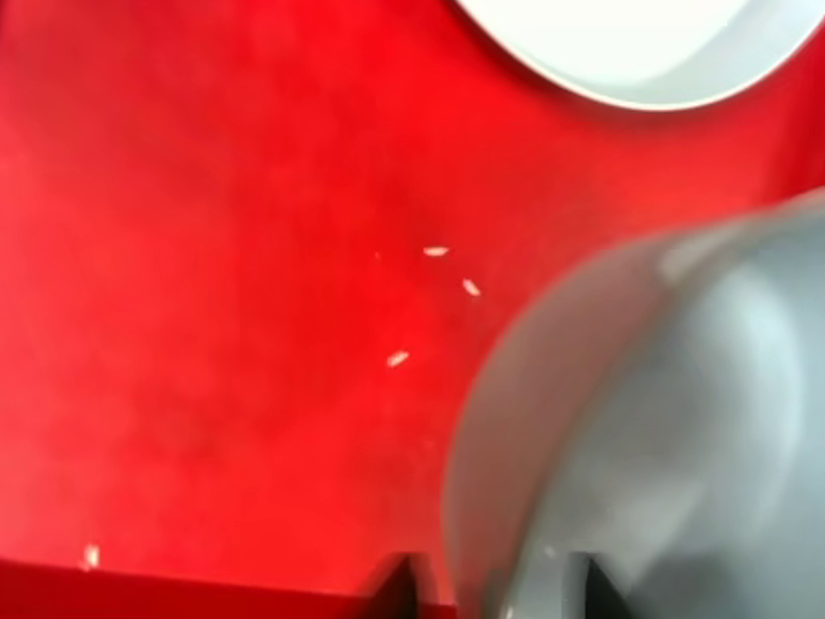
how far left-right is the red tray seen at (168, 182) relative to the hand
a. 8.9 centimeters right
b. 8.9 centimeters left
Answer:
b
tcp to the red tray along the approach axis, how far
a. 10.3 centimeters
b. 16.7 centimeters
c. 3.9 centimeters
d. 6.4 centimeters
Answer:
a
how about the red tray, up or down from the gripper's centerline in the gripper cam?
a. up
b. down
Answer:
a
